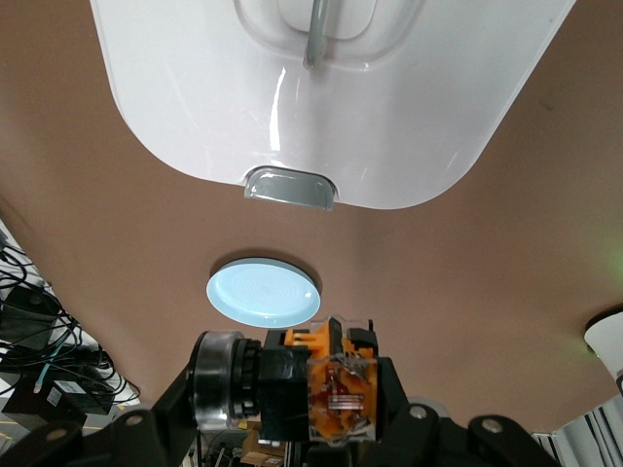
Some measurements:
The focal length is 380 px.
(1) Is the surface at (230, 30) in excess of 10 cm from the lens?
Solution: yes
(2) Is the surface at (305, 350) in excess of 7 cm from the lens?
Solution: yes
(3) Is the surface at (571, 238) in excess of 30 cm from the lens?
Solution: yes
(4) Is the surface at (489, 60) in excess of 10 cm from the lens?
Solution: yes
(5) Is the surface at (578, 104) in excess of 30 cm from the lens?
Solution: yes
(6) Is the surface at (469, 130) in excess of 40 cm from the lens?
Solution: no
